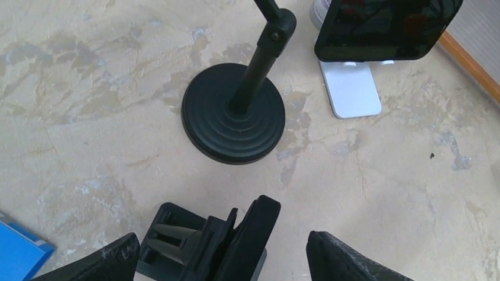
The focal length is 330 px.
**Suppose the image is cut in two down the middle and only the right piece is saved. Is the part of the small black wedge stand at (174, 245) in the saved piece?**
no

**Were the photo reflected across its horizontal midline, where would the small black wedge stand at (174, 245) end up, right or left?**
left

